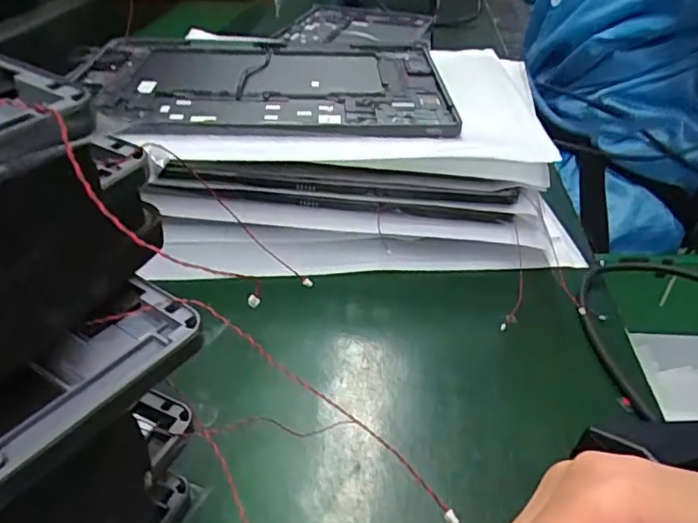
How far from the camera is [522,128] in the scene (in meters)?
0.586

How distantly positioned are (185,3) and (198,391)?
90.0 centimetres

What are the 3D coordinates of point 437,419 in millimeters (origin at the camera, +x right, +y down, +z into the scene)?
(41, 74, 264)

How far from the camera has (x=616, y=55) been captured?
59.4cm

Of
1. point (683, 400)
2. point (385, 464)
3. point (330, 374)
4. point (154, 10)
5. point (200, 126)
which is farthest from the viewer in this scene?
point (154, 10)

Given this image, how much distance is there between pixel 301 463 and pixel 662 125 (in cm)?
56.4

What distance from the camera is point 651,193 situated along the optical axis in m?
0.672

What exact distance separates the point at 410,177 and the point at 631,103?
1.290 ft

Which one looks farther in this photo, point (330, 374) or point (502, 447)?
point (330, 374)

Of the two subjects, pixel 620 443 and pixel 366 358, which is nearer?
pixel 620 443

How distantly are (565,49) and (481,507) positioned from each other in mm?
562

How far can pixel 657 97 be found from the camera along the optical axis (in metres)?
0.596

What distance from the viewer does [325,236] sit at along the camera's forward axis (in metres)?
0.374

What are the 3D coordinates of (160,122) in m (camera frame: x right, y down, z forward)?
(-0.112, -0.083, 0.339)

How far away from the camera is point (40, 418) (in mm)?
130

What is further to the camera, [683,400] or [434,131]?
[683,400]

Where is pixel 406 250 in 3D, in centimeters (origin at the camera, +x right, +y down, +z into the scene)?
(3.7, -0.7, 36.8)

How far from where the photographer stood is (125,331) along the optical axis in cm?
15.4

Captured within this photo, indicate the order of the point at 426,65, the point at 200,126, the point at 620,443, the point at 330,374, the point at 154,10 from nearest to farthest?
the point at 620,443
the point at 330,374
the point at 200,126
the point at 426,65
the point at 154,10

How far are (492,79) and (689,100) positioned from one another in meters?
0.240

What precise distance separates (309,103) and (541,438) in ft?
0.821

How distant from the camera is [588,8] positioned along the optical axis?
59.5 cm

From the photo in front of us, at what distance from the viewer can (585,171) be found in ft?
2.214
